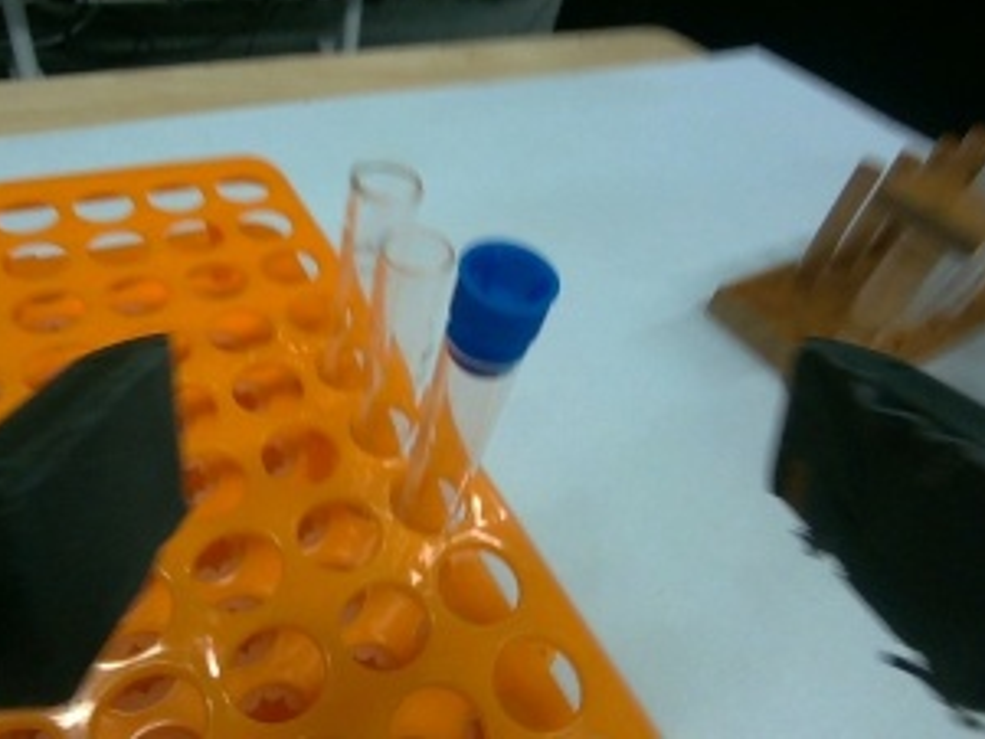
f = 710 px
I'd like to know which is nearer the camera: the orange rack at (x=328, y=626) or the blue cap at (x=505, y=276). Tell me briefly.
The blue cap, it seems.
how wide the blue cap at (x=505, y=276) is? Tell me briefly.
Best guess: 15 mm.
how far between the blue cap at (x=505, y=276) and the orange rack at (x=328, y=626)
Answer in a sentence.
I get 77 mm.
